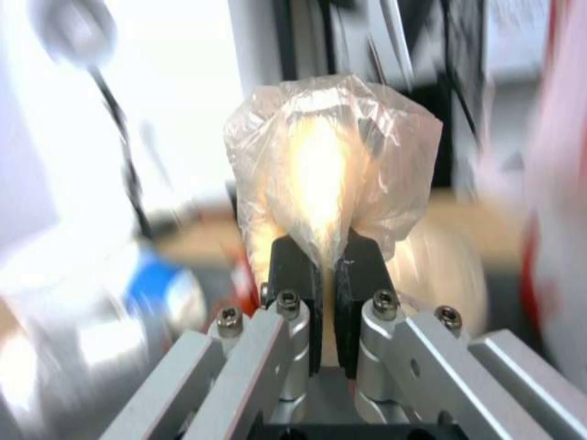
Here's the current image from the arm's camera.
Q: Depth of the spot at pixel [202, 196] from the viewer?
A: 85.4 centimeters.
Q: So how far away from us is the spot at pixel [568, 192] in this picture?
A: 20.7 centimeters.
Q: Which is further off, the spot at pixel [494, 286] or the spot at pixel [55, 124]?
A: The spot at pixel [55, 124].
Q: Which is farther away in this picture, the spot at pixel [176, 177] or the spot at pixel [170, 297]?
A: The spot at pixel [176, 177].
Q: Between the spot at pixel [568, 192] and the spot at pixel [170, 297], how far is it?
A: 43.4 centimeters.
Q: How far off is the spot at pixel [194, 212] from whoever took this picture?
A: 83.3 centimeters.
